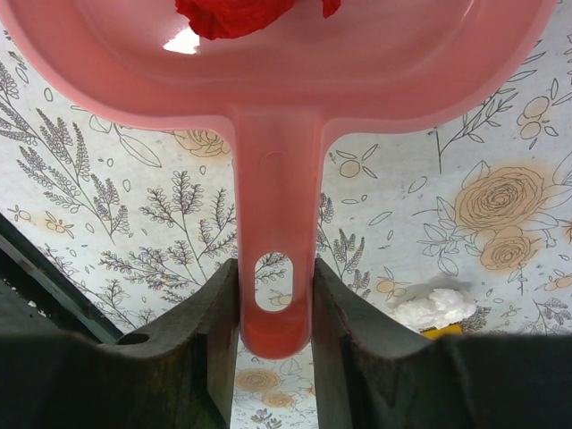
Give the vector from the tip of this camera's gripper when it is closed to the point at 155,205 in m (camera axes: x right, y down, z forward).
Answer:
(-0.058, -0.024, 0.035)

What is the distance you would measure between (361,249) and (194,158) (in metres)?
0.100

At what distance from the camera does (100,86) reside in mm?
108

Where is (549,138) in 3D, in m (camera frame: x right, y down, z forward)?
(0.112, -0.032, 0.166)

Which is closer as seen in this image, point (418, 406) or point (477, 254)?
point (418, 406)

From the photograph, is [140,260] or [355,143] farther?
[140,260]

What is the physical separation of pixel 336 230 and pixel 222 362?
0.119m

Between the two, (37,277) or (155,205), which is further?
(37,277)

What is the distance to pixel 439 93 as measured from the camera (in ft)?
0.371

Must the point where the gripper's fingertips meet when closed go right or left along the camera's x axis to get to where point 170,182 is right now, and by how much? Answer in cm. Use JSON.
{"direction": "left", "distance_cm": 4.9}

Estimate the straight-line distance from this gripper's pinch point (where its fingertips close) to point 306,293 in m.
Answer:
0.022

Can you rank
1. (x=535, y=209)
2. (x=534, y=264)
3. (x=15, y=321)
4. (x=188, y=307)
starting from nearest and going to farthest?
(x=188, y=307), (x=535, y=209), (x=534, y=264), (x=15, y=321)

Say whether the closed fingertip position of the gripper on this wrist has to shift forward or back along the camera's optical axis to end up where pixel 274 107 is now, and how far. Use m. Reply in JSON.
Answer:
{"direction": "back", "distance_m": 0.042}

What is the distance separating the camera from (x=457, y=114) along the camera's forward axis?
10.7 cm

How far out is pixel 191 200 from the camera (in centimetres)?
18.3

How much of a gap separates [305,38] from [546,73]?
94mm

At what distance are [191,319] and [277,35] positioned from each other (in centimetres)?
9.6

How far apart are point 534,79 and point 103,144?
0.174 metres

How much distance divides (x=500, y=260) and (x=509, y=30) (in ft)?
0.487

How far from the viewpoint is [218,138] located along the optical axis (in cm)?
16.2

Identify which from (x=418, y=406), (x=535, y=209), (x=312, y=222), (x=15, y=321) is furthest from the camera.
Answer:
(x=15, y=321)

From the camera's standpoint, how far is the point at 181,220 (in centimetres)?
19.1

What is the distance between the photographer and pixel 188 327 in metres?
0.081

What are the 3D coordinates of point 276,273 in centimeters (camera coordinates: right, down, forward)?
(-0.6, 3.3, 21.9)

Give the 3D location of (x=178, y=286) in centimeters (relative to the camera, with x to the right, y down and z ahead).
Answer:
(-6.3, 4.2, 22.4)

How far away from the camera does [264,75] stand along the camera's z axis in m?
0.135

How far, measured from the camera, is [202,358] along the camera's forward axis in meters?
0.065
